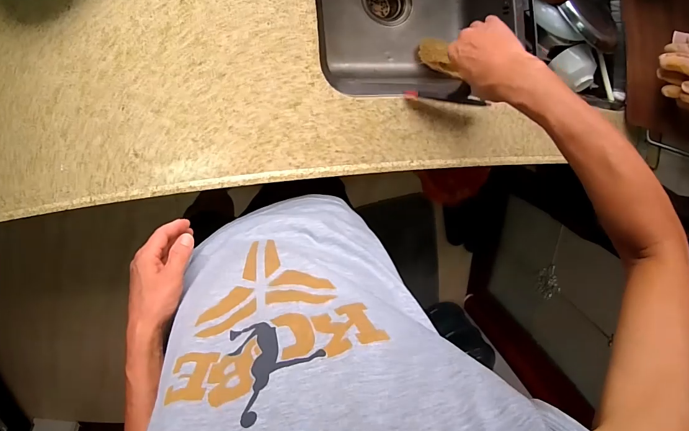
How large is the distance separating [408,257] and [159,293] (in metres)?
1.257

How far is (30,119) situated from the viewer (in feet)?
1.365

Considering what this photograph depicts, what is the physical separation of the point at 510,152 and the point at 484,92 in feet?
0.987

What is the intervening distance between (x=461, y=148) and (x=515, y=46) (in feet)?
0.909

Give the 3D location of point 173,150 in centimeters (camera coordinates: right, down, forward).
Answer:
(-23.9, -9.5, 49.8)

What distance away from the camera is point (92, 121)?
1.476 feet

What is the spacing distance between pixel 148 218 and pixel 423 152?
3.302 ft

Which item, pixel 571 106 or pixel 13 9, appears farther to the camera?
pixel 13 9

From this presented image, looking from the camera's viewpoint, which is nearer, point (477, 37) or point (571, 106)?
point (571, 106)

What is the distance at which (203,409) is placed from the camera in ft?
0.788

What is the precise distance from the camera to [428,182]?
1187mm

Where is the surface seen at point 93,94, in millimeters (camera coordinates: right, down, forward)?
(-344, -178, 436)

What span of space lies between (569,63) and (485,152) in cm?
31.0

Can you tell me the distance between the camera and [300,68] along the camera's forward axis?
502 mm

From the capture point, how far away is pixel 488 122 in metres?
0.595

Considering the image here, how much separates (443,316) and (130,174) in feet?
4.496

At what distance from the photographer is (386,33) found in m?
0.699

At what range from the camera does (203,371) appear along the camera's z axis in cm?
27.8

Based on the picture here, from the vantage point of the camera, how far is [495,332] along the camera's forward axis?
1.513 metres

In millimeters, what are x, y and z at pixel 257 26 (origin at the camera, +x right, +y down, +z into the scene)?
(-109, -259, 467)
